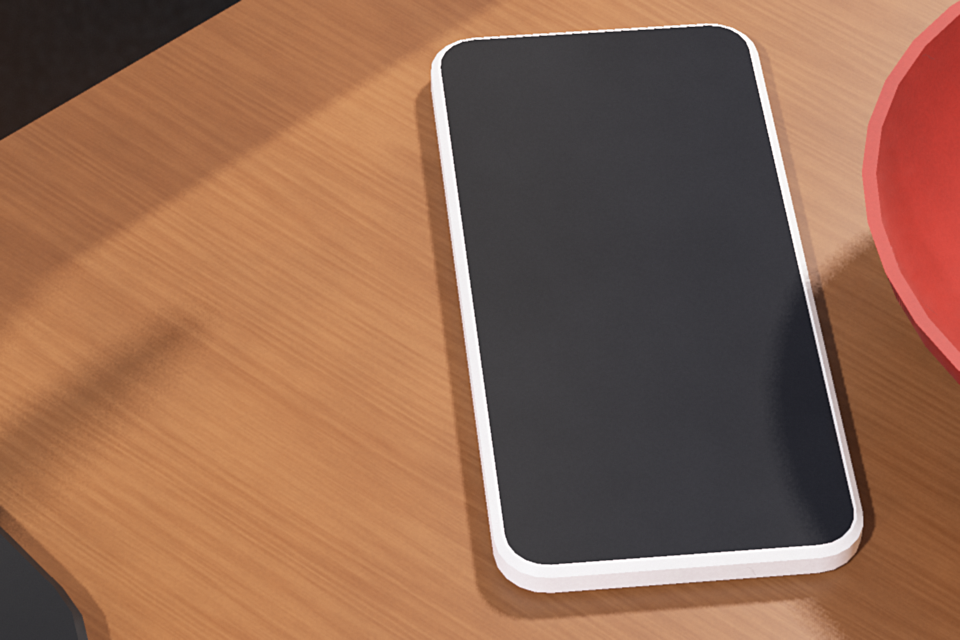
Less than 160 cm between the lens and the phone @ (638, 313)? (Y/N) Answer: Y
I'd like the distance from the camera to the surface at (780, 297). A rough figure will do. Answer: 72 cm
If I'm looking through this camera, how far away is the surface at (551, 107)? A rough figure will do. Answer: 76 cm
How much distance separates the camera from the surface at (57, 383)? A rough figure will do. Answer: 71 cm
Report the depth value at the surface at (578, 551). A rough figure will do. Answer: 67 cm
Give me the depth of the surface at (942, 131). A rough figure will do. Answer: 73 cm
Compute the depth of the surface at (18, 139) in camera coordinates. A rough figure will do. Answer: 76 cm
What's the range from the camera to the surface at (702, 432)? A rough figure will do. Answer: 70 cm
